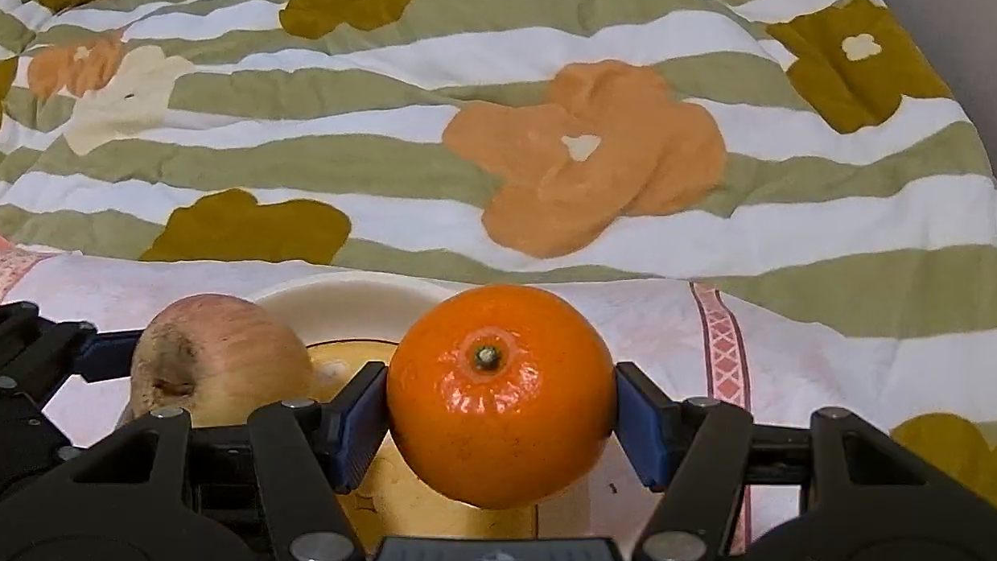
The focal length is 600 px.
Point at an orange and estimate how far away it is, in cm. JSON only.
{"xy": [502, 385], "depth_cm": 11.6}
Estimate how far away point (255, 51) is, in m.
0.796
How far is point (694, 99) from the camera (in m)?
0.578
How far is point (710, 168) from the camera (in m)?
0.534
